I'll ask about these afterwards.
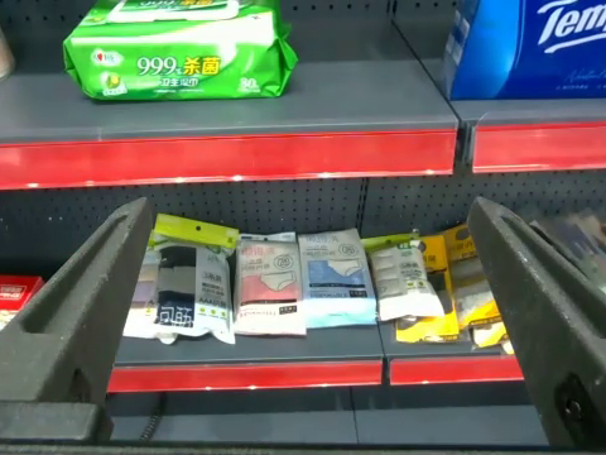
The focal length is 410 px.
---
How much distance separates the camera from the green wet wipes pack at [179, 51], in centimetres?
Looks like 36.4 centimeters.
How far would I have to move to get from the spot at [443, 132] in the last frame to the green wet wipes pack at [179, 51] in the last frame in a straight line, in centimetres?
I get 24.2 centimeters.
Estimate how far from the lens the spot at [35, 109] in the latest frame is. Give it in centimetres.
38.2 centimeters or so.
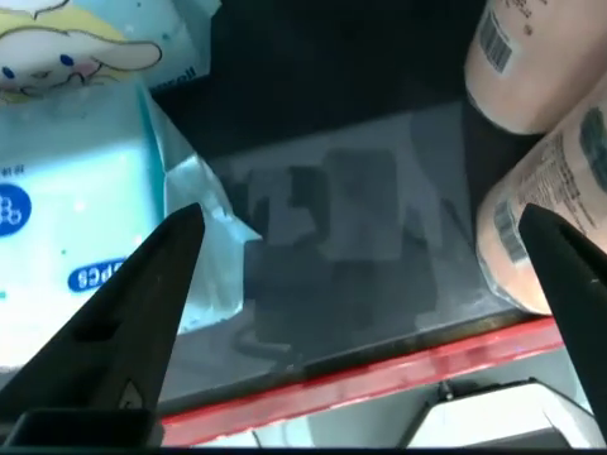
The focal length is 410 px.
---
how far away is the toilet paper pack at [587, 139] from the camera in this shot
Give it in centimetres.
Roughly 11.6 centimeters from the viewpoint.
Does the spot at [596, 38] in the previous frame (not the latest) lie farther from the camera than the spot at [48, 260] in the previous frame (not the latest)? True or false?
false
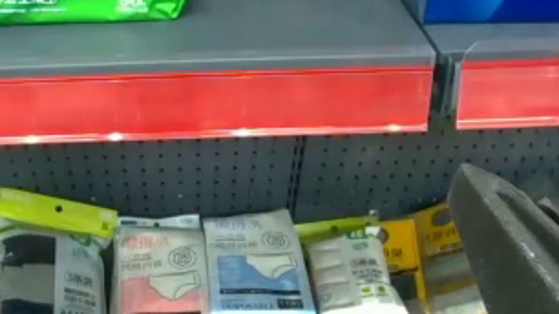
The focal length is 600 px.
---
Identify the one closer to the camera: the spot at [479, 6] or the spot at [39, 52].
It looks like the spot at [39, 52] is nearer.
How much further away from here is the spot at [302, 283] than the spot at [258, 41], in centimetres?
35.5 centimeters farther.
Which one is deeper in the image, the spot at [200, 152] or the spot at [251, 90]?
I think the spot at [200, 152].
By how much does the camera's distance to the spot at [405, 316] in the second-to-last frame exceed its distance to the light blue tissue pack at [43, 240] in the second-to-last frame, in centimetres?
7.8 centimeters behind.
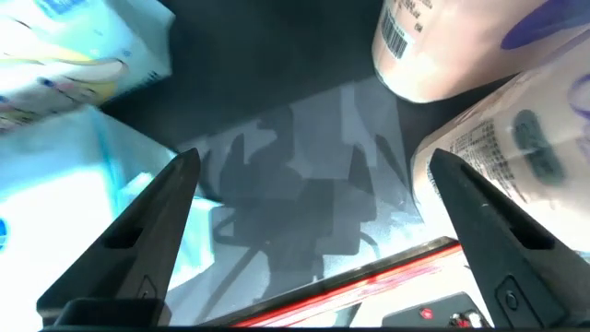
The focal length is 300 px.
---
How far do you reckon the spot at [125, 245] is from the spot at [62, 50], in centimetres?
The distance is about 16.3 centimeters.
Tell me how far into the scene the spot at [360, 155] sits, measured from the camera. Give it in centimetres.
Roughly 22.9 centimeters.
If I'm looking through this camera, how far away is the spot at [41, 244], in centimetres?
12.1 centimeters.
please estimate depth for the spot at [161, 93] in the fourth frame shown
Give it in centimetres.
About 25.2 centimeters.
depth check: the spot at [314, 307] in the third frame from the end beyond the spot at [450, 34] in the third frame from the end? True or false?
false
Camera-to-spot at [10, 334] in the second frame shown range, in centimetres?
Roughly 15.2 centimeters.
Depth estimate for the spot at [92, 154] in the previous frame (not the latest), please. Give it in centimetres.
About 73.3 centimeters from the camera.
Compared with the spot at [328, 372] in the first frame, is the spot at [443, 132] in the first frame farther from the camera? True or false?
false
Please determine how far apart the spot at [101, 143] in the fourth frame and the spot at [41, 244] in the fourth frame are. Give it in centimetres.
Close to 4.7 centimeters.
